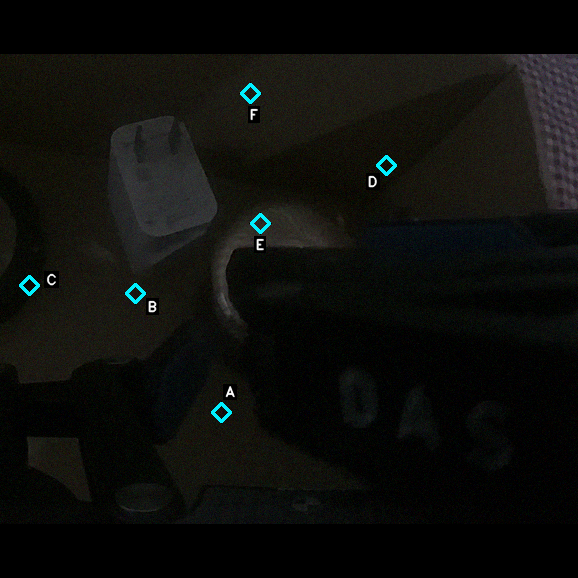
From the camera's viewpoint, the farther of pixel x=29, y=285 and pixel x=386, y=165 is pixel x=386, y=165.
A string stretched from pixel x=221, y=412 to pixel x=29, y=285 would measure 8 centimeters.
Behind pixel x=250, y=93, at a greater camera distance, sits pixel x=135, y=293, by 3 centimeters.
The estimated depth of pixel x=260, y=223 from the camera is 20 centimeters.
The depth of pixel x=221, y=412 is 21 centimeters.
